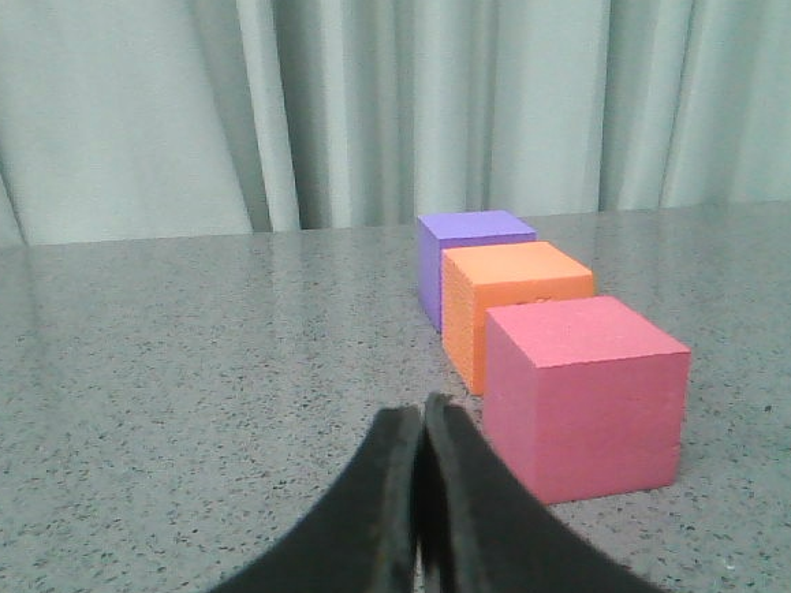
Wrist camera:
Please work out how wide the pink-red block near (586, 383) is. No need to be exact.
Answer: My estimate is 8 centimeters.
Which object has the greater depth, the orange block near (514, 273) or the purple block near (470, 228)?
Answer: My answer is the purple block.
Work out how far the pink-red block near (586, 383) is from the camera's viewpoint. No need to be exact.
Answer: I'd say 24 centimeters.
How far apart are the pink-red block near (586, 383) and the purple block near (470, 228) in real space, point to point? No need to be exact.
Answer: About 19 centimeters.
